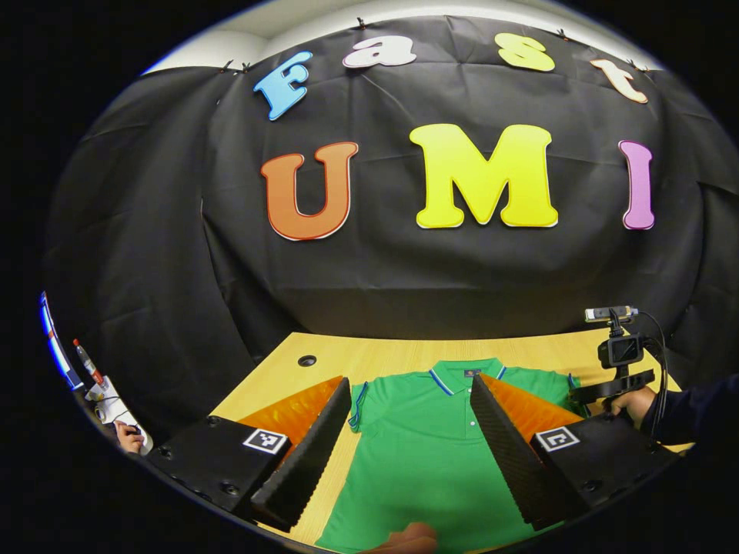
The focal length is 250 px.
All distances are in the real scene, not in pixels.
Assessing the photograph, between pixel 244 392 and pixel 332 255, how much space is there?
17.89 inches

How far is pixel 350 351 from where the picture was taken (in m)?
0.63

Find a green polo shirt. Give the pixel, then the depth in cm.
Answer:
[425, 454], 29.1 cm

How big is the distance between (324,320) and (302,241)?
262 mm

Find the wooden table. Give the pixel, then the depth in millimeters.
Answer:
[386, 358], 587 millimeters

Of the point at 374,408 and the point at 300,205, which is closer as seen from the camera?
the point at 374,408

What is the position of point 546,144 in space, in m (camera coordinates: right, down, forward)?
(0.399, -0.372, 0.390)

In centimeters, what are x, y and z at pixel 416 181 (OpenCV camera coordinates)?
(9.9, -25.0, 52.2)

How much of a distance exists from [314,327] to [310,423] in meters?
0.67

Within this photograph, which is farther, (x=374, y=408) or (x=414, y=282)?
(x=414, y=282)

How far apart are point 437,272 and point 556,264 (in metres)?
0.30

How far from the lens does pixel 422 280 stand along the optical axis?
0.58m

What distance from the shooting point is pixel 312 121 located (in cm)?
55.2

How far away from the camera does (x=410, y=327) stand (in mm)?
641

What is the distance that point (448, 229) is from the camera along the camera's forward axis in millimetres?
526

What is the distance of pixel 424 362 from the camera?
548mm

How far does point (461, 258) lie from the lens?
0.53m

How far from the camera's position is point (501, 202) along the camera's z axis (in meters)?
0.47

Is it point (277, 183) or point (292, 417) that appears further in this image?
point (277, 183)
